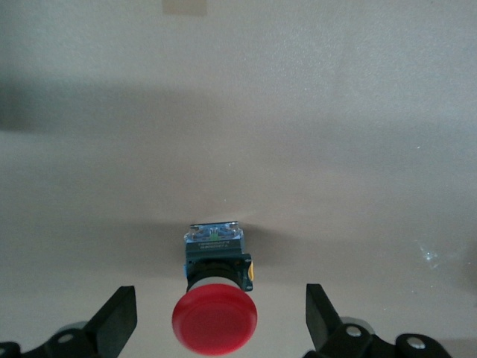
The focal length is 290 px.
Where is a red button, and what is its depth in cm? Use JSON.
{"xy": [214, 317], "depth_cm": 13.7}
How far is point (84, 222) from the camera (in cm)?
19.0
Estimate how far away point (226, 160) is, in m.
0.184
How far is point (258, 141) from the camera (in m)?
0.182
